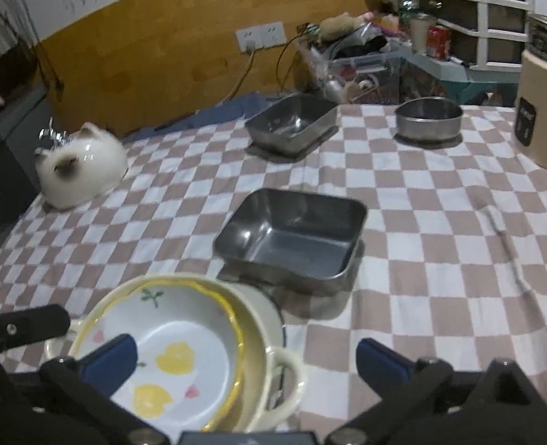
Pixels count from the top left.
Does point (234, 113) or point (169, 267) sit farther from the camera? Point (234, 113).
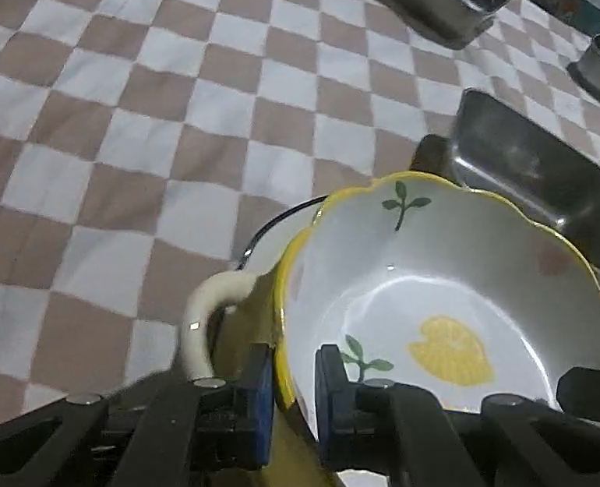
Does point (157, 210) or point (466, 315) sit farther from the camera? Point (157, 210).
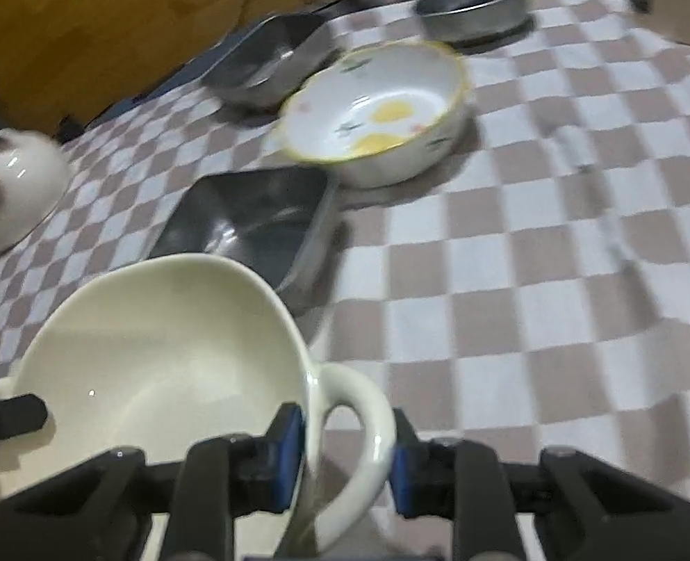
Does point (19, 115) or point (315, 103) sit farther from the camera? Point (19, 115).
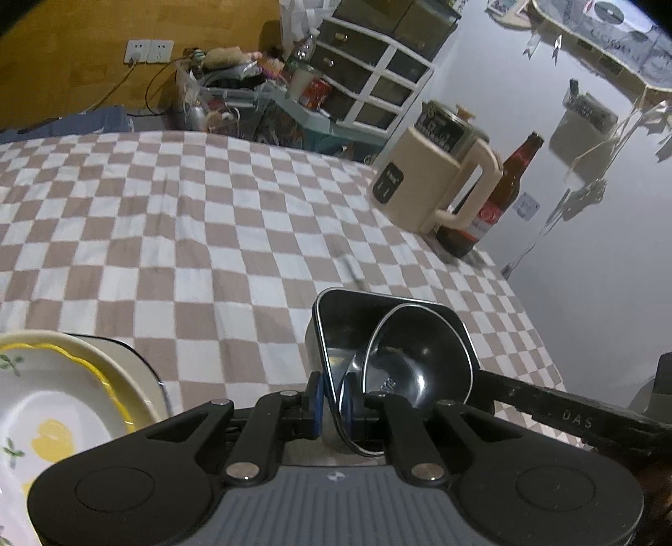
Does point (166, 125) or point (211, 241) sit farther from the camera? Point (166, 125).
